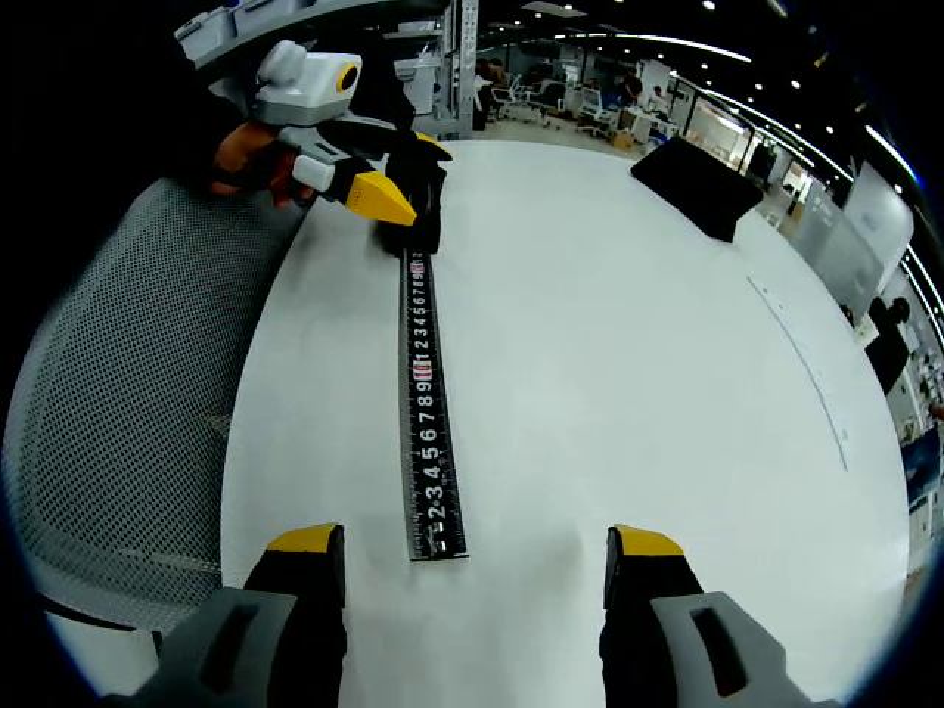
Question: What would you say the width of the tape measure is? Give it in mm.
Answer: 25 mm

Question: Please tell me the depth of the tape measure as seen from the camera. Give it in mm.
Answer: 139 mm

